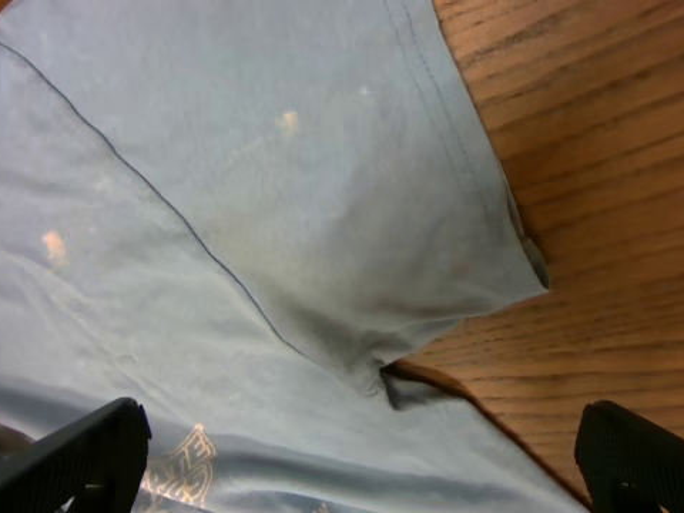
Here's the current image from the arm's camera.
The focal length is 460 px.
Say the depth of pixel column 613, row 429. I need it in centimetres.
about 8.1 cm

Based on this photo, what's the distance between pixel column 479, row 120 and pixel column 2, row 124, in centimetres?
about 22.1 cm

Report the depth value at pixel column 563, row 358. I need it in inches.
about 7.0 in

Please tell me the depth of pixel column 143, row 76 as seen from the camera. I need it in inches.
about 7.7 in

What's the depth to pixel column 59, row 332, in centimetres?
about 25.6 cm

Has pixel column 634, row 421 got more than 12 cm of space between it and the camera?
no

